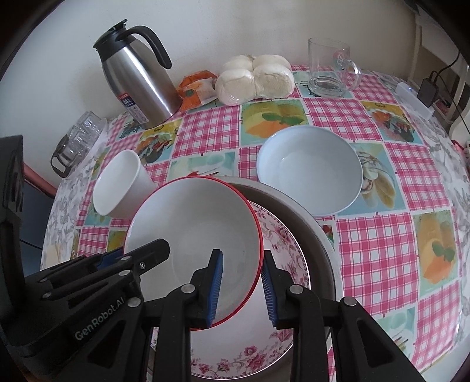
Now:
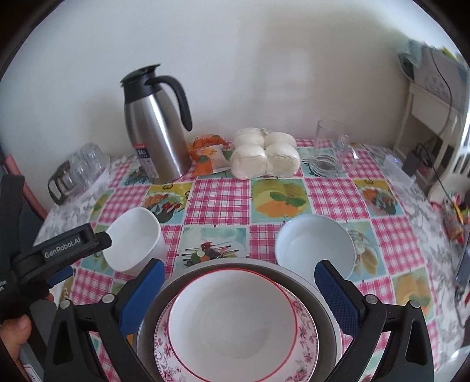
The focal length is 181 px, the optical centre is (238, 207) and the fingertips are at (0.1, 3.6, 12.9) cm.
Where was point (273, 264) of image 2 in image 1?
[253, 181]
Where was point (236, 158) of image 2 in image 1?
[221, 83]
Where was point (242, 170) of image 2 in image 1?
[229, 95]
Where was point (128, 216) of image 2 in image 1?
[115, 161]
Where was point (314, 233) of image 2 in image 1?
[310, 147]
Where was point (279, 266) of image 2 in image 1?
[260, 183]
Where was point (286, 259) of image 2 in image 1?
[275, 177]
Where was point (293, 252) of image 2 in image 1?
[284, 170]
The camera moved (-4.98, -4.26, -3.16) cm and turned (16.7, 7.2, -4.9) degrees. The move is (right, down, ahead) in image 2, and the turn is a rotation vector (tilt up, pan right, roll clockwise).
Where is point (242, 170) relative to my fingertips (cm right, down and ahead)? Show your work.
Match in image 1: (229, 95)
Lens distortion: significant, but it mostly cancels in the depth
With the camera's turn undone = (229, 95) rotated by (-16.7, -7.2, 4.9) degrees = (215, 156)
Parallax in x = 215 - 242 = -27 px
Pixels from centre = 215 - 238 = -23 px
Depth = (focal length × move right - pixels from centre × move ahead) / parallax = (181 × (-4.98) - (-23) × (-3.16)) / (-27) = (-901.38 - 72.68) / (-27) = -974.06 / (-27) = 36.1 cm
Right of the camera = (x - centre x) × depth / focal length = (242 - 238) × 36.1 / 181 = 0.8 cm
Down from the camera = (y - centre y) × depth / focal length = (170 - 207) × 36.1 / 181 = -7.4 cm
From the fingertips = (right, down, depth) - fingertips = (0.8, -7.4, 36.1) - (0.1, 3.6, 12.9) = (0.7, -11.0, 23.2) cm
Between the fingers? no
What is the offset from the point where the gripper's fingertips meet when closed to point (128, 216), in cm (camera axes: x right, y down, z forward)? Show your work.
Match in image 1: (115, 161)
Lens distortion: too large to triangulate
Estimated depth ≈ 27.9 cm
Right of the camera ≈ -19.5 cm
Down from the camera ≈ 1.7 cm
From the fingertips = (right, down, depth) - fingertips = (-19.5, 1.7, 27.9) - (0.1, 3.6, 12.9) = (-19.6, -1.9, 15.0) cm
Between the fingers? no
